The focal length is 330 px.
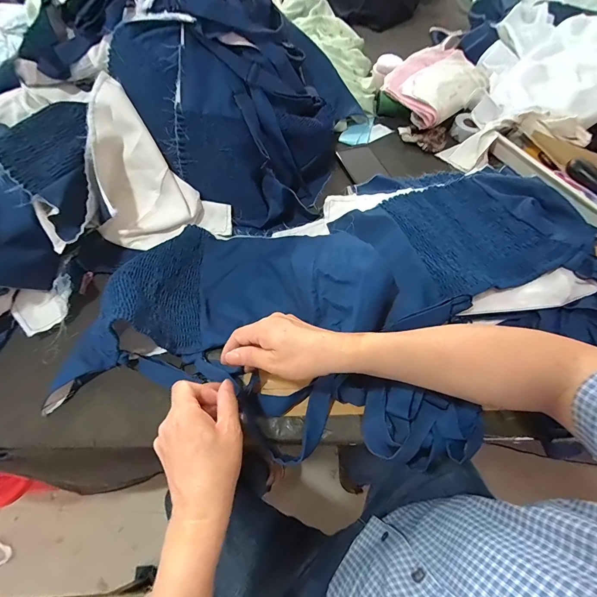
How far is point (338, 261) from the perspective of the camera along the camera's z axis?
42.4 cm

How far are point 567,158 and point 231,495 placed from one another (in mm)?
797

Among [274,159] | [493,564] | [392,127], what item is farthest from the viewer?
[392,127]

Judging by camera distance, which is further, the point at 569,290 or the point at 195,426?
the point at 569,290

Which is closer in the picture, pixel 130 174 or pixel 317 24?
pixel 130 174

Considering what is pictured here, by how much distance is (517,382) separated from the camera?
304 millimetres

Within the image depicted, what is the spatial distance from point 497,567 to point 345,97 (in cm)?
79.7

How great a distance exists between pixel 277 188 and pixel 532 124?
0.56 m

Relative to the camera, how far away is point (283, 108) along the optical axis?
539 mm

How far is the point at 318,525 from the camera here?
101.5 centimetres

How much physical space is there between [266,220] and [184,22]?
28.2cm

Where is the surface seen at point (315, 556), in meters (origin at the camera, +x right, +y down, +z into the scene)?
(0.024, 0.362, 0.468)

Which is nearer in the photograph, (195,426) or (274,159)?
(195,426)

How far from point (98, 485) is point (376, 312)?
2.891ft

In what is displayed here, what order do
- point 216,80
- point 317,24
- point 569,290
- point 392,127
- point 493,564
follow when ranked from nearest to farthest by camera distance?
1. point 493,564
2. point 569,290
3. point 216,80
4. point 392,127
5. point 317,24

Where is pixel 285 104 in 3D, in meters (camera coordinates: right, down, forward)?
(-0.021, -0.317, 0.543)

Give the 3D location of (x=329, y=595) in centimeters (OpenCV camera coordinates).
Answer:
(3.5, 33.3, 37.3)

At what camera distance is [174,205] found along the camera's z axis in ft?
1.72

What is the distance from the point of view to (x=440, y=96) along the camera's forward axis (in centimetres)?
69.4

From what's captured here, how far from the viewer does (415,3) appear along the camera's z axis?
1015 mm

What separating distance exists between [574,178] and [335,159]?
0.43 m

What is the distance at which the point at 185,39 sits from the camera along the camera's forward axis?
45.8cm

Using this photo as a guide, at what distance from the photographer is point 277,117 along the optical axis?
0.53 meters
